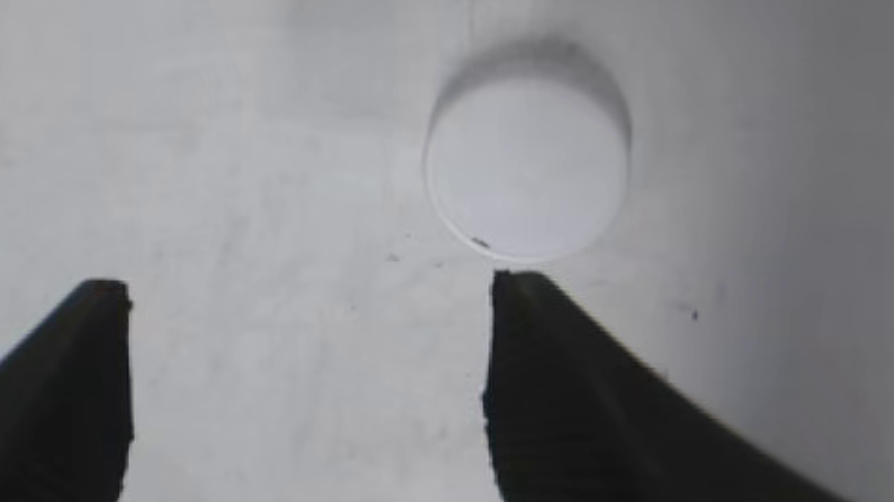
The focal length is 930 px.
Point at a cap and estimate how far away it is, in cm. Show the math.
Position in the image: (529, 154)
Endpoints: (423, 151), (629, 151)
Apparent span = 629 − 423 = 206 px
Physical span ≈ 3.9 cm
Depth = focal length × physical span ÷ apparent span = 930 × 3.9 ÷ 206 = 17.6 cm
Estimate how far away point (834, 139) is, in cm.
17.0
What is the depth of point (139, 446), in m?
0.239
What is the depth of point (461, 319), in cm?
20.2
